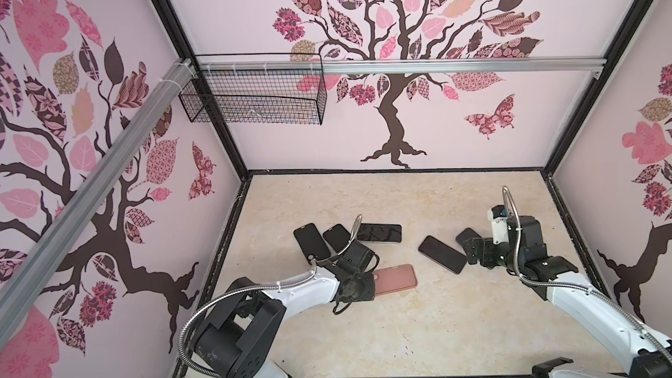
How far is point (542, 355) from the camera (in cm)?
81.8
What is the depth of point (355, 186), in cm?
120.0
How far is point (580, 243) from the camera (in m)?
1.089
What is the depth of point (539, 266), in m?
0.616
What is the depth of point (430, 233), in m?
1.051
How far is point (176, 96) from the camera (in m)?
0.827
